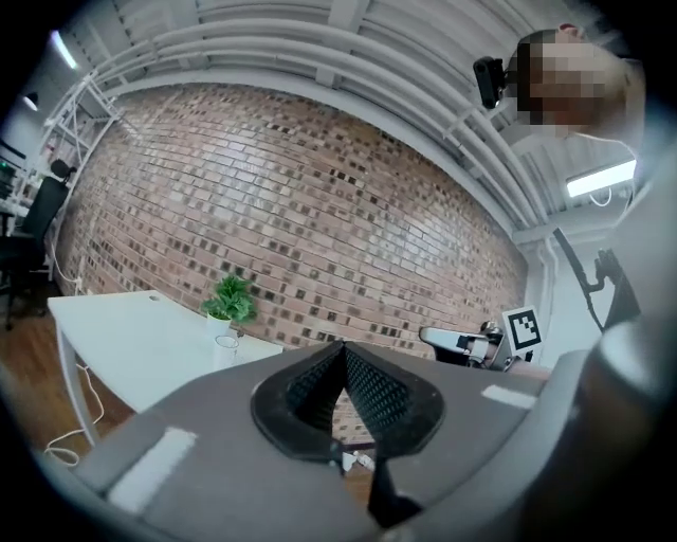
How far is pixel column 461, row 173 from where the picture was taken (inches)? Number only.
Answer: 48.1
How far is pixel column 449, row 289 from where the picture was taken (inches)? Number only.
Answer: 41.7
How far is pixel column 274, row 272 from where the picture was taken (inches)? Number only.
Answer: 30.0
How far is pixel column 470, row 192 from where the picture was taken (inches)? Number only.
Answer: 48.3
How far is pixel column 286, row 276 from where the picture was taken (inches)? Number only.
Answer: 30.5
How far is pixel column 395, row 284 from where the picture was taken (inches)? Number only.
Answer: 36.7
